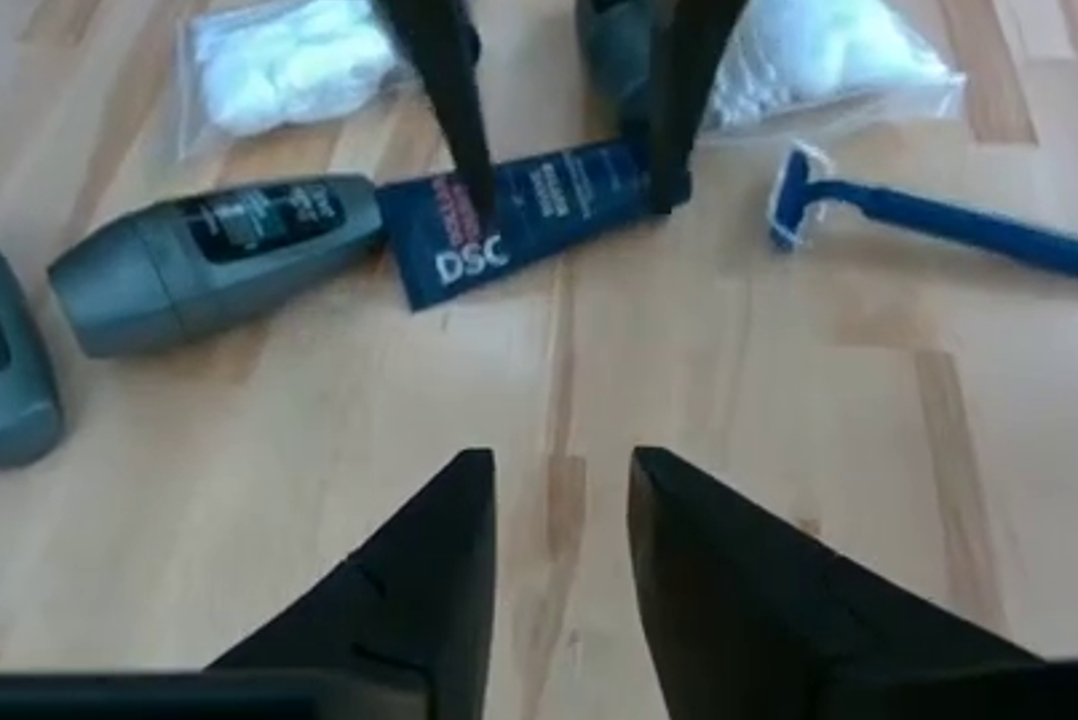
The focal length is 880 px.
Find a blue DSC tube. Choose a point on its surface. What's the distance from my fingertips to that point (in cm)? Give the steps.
Where the fingertips would meet: at (580, 495), depth: about 10.9 cm
Blue DSC tube: at (514, 215), depth: about 29.2 cm
Ahead = object depth - fingertip depth = 29.2 - 10.9 = 18.3 cm
Right of the fingertips: about -0.4 cm
Down from the fingertips: about -6.2 cm
Total distance = sqrt(ahead^2 + right^2 + down^2) = sqrt(18.3^2 + (-0.4)^2 + (-6.2)^2) = 19.3 cm
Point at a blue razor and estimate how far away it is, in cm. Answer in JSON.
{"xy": [956, 226], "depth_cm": 28.1}
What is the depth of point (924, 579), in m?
0.227
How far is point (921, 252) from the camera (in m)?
0.291
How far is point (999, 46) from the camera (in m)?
0.349
